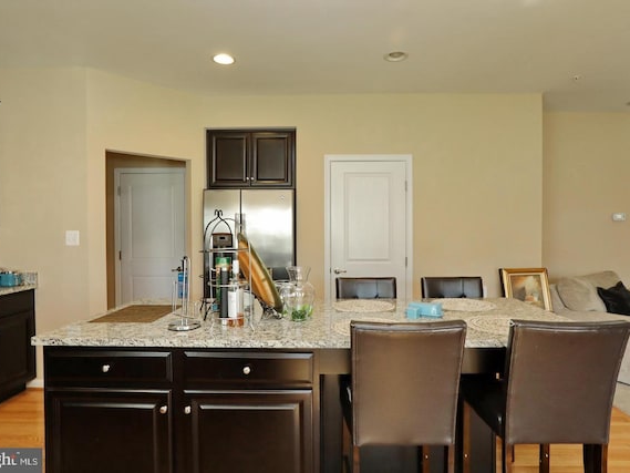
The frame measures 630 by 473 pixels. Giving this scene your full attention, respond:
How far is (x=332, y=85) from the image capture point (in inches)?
151

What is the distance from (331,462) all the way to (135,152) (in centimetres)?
307

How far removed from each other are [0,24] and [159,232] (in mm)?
2656

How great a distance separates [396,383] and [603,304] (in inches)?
125

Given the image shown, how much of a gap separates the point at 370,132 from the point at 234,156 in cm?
140

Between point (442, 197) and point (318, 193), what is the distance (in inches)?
49.3

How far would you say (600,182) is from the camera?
4.78 m

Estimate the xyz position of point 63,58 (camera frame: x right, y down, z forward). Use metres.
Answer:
(-1.97, -1.39, 3.25)

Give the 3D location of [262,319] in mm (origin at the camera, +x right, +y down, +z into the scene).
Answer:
(-260, 415, 2068)

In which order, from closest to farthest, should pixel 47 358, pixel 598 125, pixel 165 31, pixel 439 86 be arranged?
1. pixel 47 358
2. pixel 165 31
3. pixel 439 86
4. pixel 598 125

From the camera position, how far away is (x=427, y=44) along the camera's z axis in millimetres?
2969

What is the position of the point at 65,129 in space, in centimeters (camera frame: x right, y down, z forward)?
(-206, -89, 345)

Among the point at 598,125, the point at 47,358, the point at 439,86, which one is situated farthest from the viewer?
the point at 598,125

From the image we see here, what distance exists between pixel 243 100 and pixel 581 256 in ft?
13.8

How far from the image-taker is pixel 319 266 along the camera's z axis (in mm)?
4179

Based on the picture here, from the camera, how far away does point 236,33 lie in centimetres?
281

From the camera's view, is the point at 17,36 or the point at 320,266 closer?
the point at 17,36

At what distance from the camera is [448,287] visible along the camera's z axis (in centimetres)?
286

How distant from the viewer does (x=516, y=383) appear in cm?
157

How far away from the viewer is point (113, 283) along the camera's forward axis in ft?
16.6

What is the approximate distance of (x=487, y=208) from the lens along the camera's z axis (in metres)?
4.14

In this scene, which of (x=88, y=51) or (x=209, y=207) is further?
(x=209, y=207)

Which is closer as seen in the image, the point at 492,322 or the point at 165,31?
the point at 492,322
